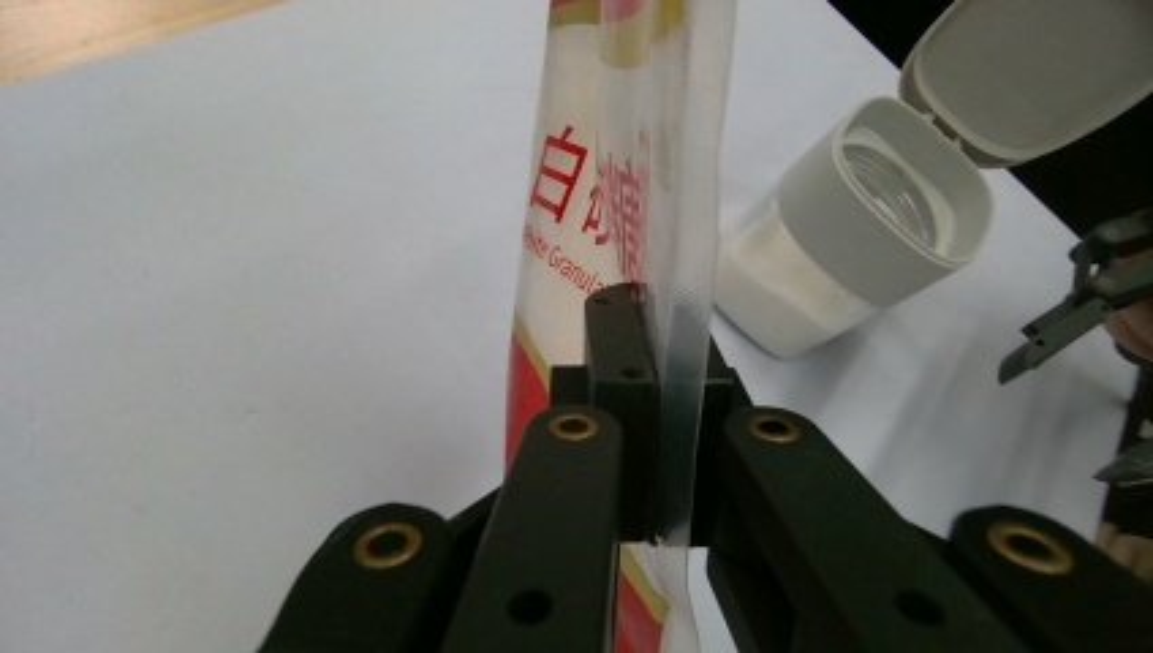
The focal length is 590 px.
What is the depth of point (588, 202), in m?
0.140
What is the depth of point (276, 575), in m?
0.193
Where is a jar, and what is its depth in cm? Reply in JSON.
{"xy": [849, 224], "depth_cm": 22.6}
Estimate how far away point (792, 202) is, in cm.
24.3
